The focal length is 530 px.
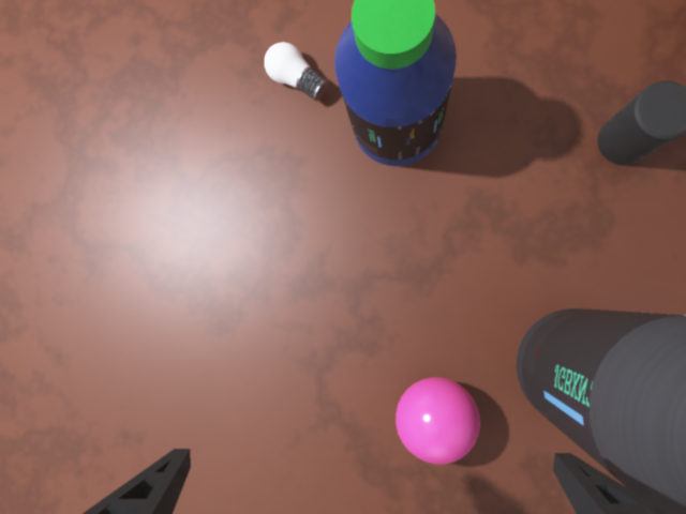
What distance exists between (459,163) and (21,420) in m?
0.305

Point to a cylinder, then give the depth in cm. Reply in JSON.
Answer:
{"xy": [644, 123], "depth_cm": 24.7}

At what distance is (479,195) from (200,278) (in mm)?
170

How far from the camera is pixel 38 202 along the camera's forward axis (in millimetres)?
335

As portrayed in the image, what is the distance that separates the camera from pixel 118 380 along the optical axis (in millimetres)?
321

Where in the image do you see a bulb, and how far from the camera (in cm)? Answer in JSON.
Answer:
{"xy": [294, 71], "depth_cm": 30.3}

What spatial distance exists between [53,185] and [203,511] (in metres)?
0.218

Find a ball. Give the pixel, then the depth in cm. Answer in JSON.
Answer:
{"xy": [437, 420], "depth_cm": 25.7}

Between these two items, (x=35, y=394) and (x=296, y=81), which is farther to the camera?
(x=35, y=394)

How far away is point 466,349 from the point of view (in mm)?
299

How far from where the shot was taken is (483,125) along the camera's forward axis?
0.307m

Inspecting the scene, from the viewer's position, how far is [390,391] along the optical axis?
0.302 m

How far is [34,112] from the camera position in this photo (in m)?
0.340

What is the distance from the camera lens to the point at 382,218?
31.0 cm

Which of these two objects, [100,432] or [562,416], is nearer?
[562,416]

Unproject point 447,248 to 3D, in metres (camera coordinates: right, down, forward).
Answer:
(0.059, -0.005, 0.304)

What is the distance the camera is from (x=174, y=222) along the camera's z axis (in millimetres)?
324

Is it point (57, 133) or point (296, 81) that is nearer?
point (296, 81)

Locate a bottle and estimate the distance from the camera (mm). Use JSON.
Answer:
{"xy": [615, 393], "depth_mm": 159}

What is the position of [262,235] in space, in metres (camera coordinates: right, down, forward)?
(-0.048, -0.013, 0.317)

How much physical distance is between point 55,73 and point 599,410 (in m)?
0.357
